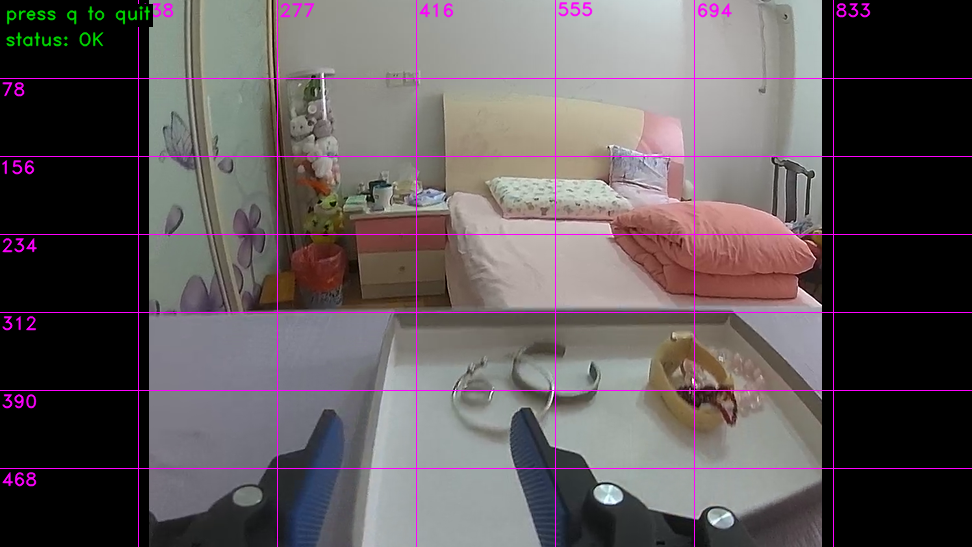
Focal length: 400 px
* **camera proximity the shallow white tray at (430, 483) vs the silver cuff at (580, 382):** the shallow white tray
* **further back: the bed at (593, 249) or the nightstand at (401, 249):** the nightstand
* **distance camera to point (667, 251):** 1.25 m
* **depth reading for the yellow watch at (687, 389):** 0.26 m
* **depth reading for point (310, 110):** 1.71 m
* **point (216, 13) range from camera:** 1.04 m
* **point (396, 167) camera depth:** 2.10 m
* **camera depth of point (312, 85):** 1.70 m
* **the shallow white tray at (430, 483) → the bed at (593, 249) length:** 1.40 m
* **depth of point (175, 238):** 0.96 m
